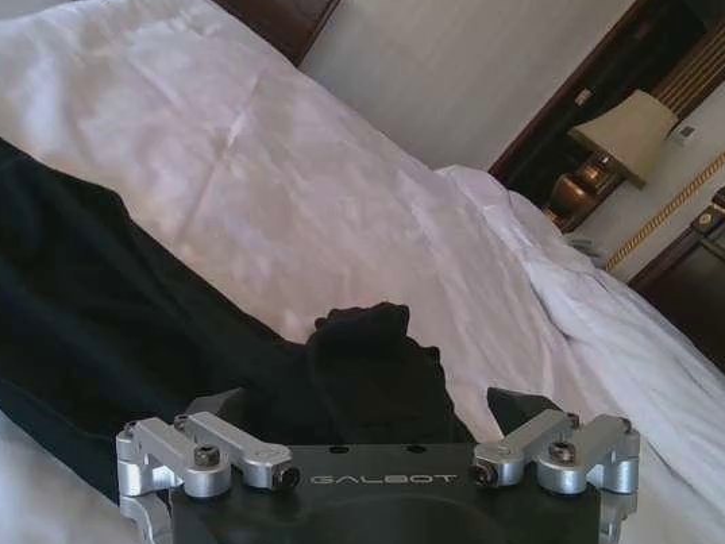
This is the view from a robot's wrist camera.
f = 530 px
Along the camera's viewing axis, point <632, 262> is 2.39 metres out.
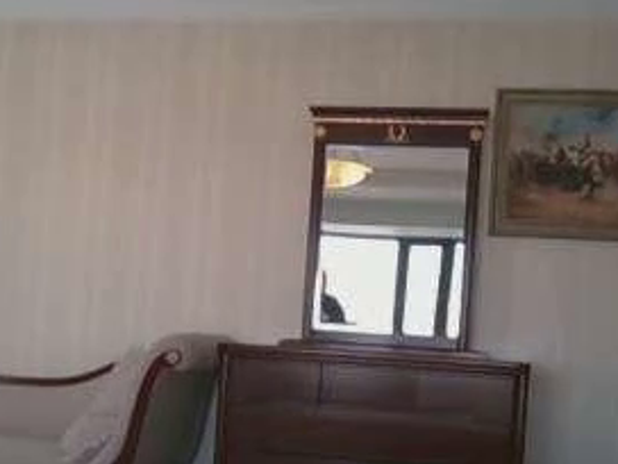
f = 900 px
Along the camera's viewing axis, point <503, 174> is 3.69 metres out.
